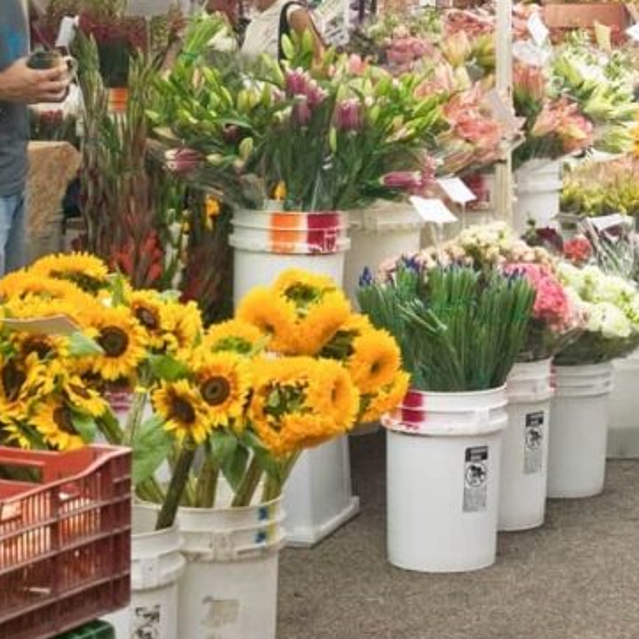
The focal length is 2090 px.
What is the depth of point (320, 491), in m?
7.051
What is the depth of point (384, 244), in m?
7.570
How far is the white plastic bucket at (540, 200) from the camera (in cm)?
941.4
